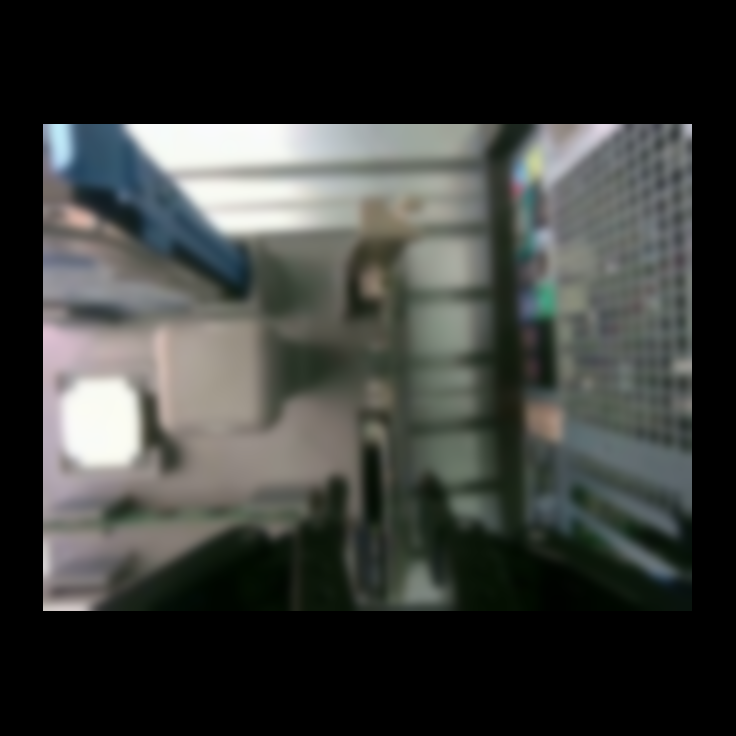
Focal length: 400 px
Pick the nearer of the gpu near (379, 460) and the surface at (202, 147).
the gpu near (379, 460)
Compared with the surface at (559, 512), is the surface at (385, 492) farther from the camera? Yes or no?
no
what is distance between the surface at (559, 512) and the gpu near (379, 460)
136 millimeters
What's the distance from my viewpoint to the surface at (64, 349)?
229 millimeters
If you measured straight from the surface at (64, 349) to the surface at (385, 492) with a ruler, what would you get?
204 millimeters
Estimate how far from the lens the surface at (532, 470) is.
232 millimeters
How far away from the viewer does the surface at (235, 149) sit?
238 millimeters
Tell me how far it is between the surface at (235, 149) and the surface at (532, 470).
260 millimeters
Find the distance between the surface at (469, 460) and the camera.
249 millimeters
